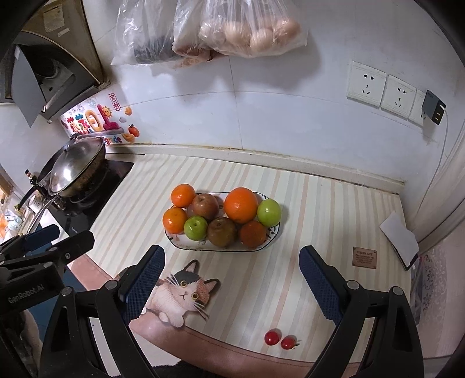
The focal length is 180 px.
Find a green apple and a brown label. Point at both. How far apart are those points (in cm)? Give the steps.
Green apple: at (268, 213), depth ≈ 35.9 cm
Brown label: at (364, 257), depth ≈ 32.0 cm
Gap in the image plane ≈ 25.9 cm
Depth gap = 35.9 - 32.0 = 3.9 cm
Total distance = sqrt(gap in the image plane^2 + depth gap^2) = sqrt(25.9^2 + 3.9^2) = 26.2 cm
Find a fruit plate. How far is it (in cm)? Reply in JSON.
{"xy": [181, 242], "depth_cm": 40.2}
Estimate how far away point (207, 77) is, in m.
0.365
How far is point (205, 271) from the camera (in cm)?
36.9
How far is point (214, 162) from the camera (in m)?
0.575
